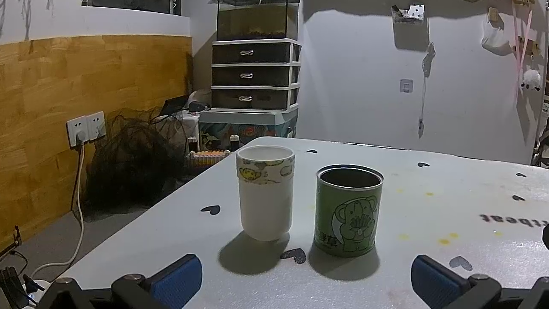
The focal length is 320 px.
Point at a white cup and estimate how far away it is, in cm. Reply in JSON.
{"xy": [263, 167], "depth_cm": 32.0}
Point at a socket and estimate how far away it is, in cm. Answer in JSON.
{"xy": [77, 127], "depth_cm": 80.3}
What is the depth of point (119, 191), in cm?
84.8
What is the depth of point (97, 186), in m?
0.81
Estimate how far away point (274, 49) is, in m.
1.11
